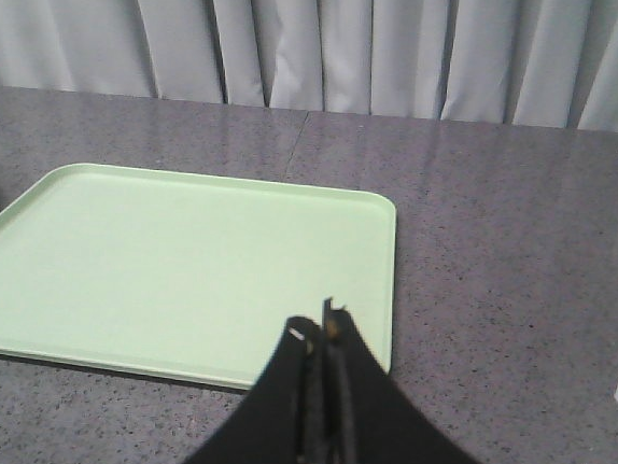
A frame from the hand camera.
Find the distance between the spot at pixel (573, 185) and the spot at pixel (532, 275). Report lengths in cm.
approximately 18.6cm
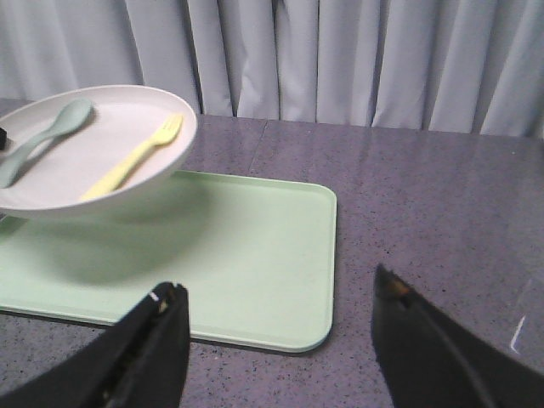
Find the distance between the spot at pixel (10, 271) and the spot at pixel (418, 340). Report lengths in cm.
approximately 45.4cm
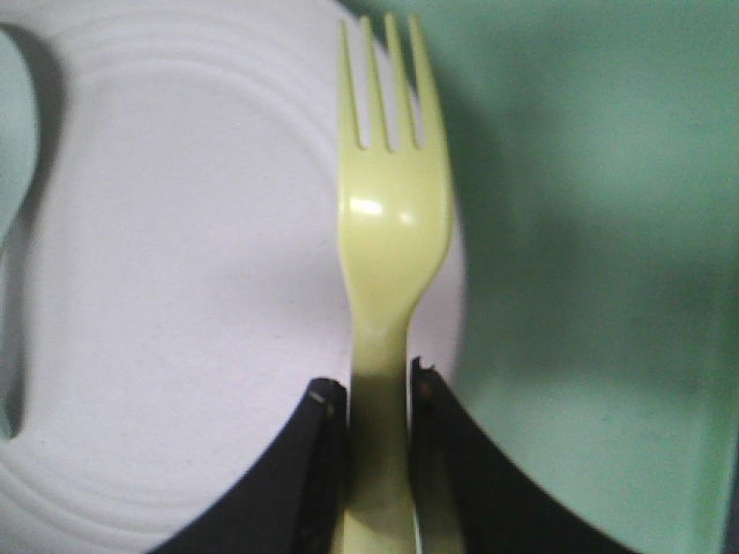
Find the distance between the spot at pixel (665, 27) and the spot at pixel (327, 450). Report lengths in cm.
approximately 17.1cm
